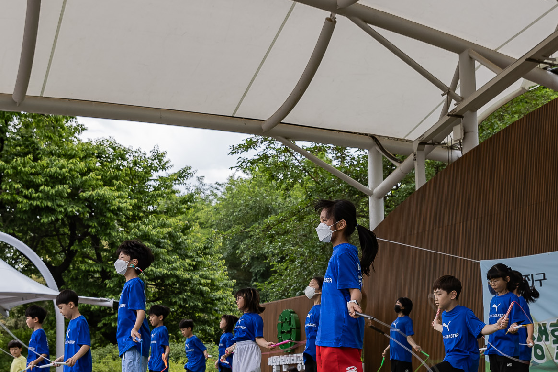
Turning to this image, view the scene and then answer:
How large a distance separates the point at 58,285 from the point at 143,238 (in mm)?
3204

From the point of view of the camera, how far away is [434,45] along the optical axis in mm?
13964

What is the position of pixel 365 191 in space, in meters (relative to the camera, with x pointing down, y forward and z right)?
(0.11, 16.57, 1.68)

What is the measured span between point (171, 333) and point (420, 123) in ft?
56.6

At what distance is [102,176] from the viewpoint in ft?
99.2

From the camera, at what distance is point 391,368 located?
13.2 m

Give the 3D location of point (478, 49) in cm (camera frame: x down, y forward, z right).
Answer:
(-220, 1393, 323)

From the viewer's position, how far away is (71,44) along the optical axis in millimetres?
13209

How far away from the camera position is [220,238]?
35448 mm

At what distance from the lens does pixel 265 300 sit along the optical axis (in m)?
35.3

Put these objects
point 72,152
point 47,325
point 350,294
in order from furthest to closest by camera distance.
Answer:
point 72,152 > point 47,325 > point 350,294

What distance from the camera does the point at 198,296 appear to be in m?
31.2

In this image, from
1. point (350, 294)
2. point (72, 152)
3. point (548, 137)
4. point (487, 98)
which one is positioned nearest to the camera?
point (350, 294)

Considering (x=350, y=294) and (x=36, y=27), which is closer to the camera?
(x=350, y=294)

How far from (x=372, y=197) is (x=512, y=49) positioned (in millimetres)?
3999

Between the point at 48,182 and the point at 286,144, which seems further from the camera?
the point at 48,182

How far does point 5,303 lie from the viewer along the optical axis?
51.0 ft

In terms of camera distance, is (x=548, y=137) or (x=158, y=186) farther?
(x=158, y=186)

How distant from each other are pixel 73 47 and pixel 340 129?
532 centimetres

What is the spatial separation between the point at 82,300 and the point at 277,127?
5.70 metres

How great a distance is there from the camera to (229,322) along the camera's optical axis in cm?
1225

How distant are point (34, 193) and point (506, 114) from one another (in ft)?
52.5

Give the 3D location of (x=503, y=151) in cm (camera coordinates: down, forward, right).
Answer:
(-48, 1190, 315)
